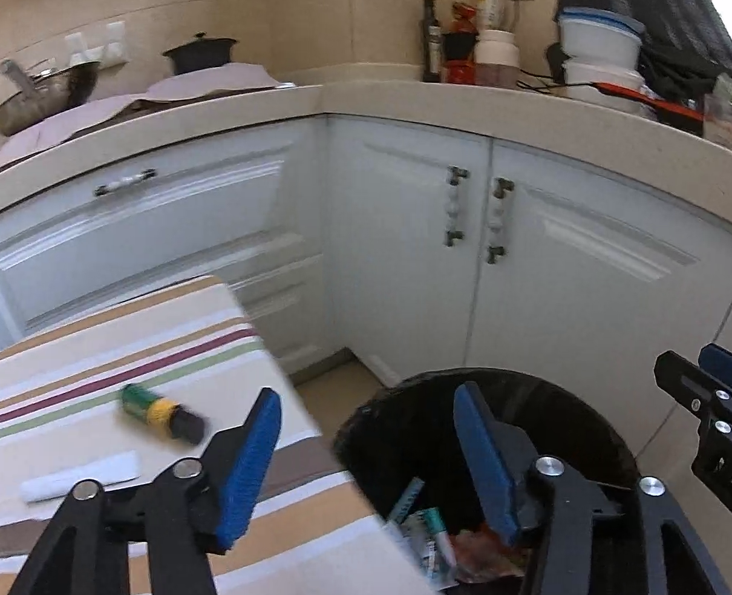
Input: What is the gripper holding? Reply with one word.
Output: Nothing
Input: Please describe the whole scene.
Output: This is a kitchen corner with white cabinets under a pale counter that holds a pot, a pan and various containers. In front are a striped table surface with a small green, yellow and black item and a white item on it, and a black bin with some litter inside. Black gripper parts with blue pads reach in from the bottom of the view.
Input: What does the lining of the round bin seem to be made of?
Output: Thin black plastic
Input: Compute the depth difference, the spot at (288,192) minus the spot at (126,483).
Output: 56.3 cm
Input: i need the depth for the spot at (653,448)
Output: 34.7 cm
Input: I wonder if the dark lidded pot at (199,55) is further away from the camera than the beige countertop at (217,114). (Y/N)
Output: Y
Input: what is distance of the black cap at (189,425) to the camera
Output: 19.6 cm
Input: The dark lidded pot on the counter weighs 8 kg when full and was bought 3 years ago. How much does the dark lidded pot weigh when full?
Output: The dark lidded pot weighs 8 kg when full.
